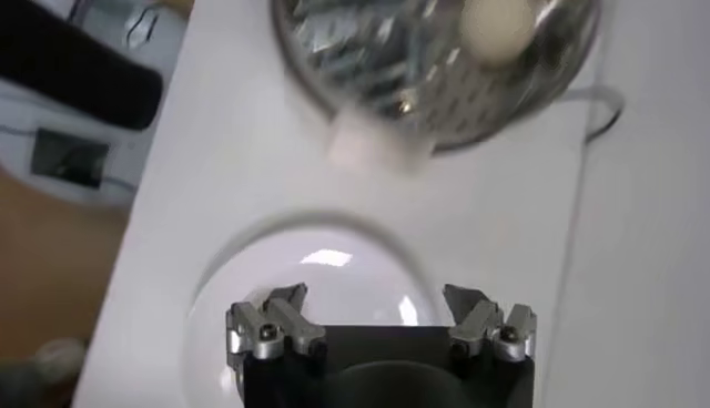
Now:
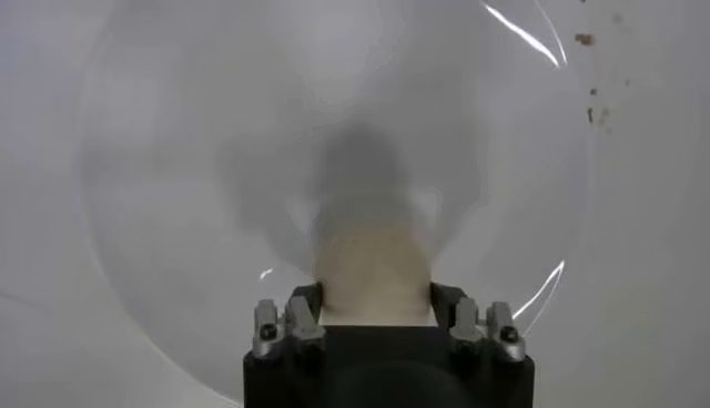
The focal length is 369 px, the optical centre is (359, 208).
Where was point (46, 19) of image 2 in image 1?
[200, 235]
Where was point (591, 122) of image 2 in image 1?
hidden
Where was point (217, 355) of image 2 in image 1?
out of view
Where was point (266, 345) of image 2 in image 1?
on the gripper
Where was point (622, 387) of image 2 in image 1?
out of view
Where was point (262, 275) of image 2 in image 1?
hidden
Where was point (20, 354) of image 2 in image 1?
[119, 390]
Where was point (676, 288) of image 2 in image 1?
out of view
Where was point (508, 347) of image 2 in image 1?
on the gripper
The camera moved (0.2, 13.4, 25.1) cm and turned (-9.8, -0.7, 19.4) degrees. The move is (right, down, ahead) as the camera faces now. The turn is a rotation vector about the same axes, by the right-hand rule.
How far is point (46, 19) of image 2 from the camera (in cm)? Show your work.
Match in image 1: (200, 235)
Lens distortion: small
With the camera's turn undone = (200, 235) rotated by (9.8, 0.7, -19.4) degrees = (214, 223)
Parallax in y = 223 - 19 = 204 px
Pixels from centre = 223 - 208 = 15 px
Depth = (focal length · move down - pixels from centre · move ahead) / parallax = (369 · 13.4 - 15 · 25.1) / 204 = (4944.6 - 376.5) / 204 = 4568.1 / 204 = 22.4 cm
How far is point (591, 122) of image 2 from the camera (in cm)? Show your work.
Match in image 1: hidden, so can't triangulate
Depth by eye ≈ 27.6 cm
